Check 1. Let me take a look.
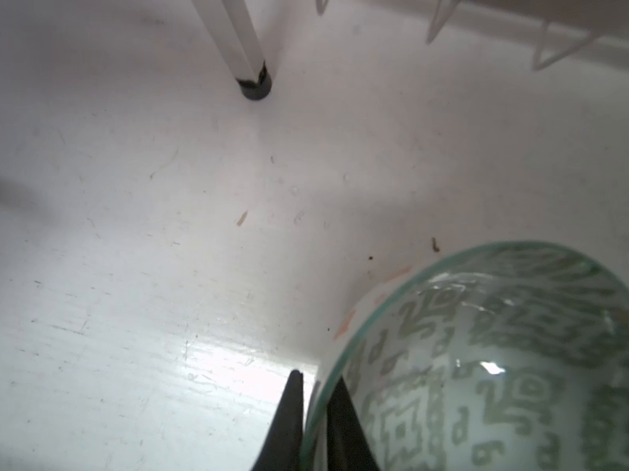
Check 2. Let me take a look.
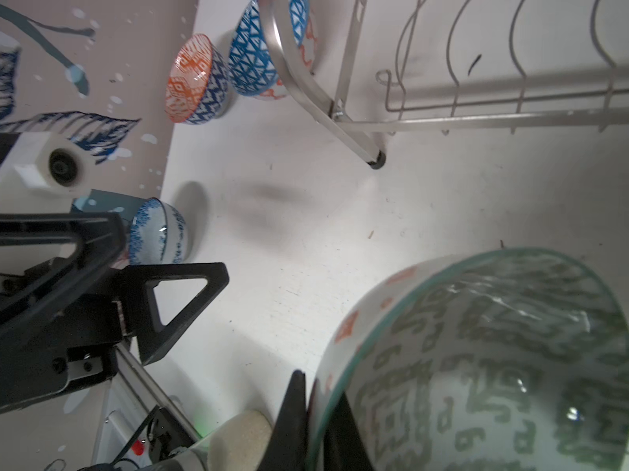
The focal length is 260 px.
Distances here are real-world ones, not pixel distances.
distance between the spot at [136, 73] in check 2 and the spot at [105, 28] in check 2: 3 inches.
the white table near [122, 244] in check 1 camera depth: 5 inches.
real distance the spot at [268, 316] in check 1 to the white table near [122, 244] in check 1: 3 inches.
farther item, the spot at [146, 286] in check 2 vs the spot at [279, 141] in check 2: The spot at [279, 141] in check 2.
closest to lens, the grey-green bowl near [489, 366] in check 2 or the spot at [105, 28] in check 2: The grey-green bowl near [489, 366] in check 2.
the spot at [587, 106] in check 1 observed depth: 5 inches.
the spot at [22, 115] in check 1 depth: 5 inches.
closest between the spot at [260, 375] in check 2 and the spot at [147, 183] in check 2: The spot at [260, 375] in check 2.
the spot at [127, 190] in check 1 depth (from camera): 5 inches.
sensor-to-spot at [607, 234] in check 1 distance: 5 inches.
